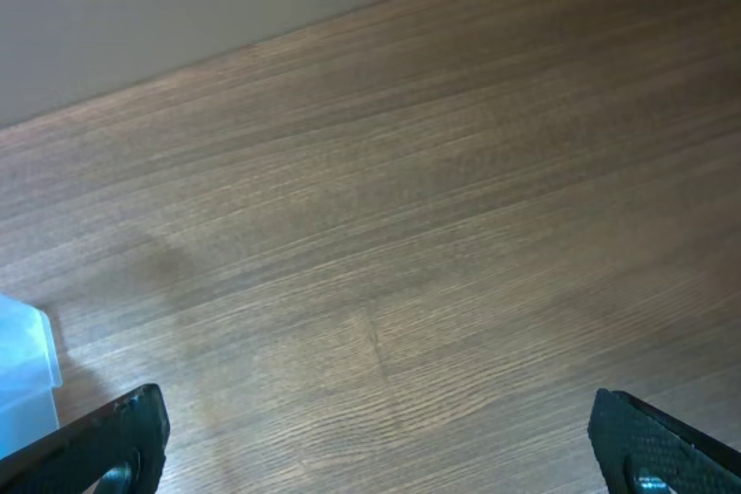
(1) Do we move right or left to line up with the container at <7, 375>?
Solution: left
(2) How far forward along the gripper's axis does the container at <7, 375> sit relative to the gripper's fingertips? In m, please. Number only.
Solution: 0.145
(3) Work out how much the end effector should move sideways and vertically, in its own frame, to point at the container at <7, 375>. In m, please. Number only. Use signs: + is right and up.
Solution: [-0.242, -0.119]
